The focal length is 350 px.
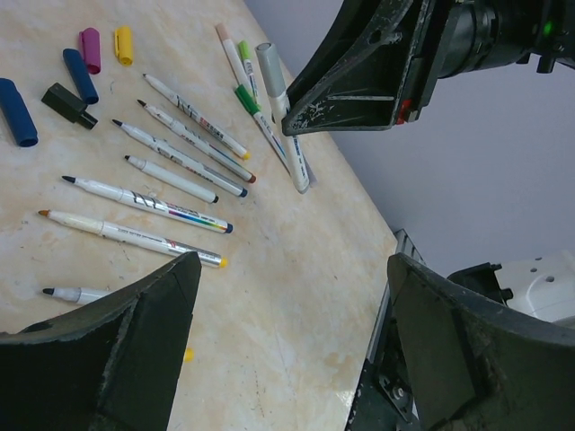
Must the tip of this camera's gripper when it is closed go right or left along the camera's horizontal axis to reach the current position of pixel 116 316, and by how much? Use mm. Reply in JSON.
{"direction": "left", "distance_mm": 42}

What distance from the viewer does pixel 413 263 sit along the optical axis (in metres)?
0.12

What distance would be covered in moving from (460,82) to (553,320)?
425 millimetres

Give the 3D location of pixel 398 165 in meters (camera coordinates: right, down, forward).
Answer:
(0.210, -0.100, 0.692)

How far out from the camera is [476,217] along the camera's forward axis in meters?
0.68

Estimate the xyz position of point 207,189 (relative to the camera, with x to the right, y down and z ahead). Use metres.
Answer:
(-0.077, -0.025, 0.323)

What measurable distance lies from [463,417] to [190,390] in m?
0.18

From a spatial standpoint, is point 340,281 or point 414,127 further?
point 414,127

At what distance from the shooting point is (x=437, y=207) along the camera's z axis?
696 millimetres

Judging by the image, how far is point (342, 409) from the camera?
32.8 centimetres

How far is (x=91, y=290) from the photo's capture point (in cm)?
19.6

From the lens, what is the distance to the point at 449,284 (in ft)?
0.34

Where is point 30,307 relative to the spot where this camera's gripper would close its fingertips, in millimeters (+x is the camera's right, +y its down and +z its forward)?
(-133, 27, 27)

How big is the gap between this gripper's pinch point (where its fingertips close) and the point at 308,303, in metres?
0.23

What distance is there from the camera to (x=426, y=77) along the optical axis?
23.2cm

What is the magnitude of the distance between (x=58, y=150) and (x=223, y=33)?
1.126 feet

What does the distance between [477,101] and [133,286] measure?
2.170 feet

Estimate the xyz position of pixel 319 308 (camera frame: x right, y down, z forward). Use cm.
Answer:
(2.9, 9.8, 37.4)

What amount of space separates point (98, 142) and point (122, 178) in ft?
0.10

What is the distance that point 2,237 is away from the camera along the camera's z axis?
18.0 cm

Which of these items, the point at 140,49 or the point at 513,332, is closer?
the point at 513,332

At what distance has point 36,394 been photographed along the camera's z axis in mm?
58

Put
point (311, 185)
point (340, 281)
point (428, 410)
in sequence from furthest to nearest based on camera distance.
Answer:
point (311, 185) > point (340, 281) > point (428, 410)

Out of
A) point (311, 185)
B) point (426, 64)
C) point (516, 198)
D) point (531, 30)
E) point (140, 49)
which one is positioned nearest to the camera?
point (426, 64)

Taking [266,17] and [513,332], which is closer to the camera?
[513,332]

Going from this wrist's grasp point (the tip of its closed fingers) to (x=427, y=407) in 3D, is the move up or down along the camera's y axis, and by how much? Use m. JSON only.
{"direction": "down", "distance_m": 0.038}

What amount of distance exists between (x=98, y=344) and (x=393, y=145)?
0.68 meters
